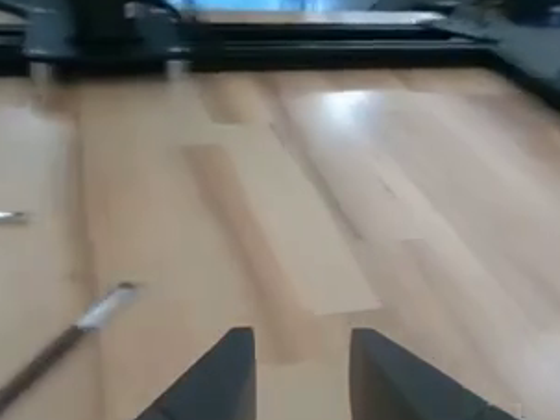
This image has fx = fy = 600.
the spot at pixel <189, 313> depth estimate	27.2 cm
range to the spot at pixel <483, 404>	7.6 cm
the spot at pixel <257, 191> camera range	36.7 cm
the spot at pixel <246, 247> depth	31.9 cm
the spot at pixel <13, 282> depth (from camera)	27.6 cm
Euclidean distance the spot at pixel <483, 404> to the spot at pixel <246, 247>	24.7 cm
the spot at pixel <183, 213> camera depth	33.9 cm
